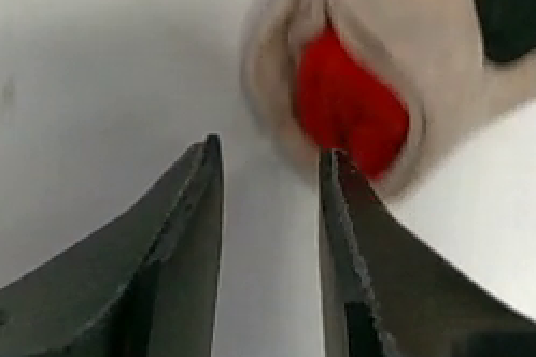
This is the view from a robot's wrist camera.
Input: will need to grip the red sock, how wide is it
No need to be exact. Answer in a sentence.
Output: To grasp the red sock, the gripper must open about 28 millimetres.
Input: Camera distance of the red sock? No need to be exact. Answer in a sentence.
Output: The distance between the lens and the red sock is 161 millimetres.
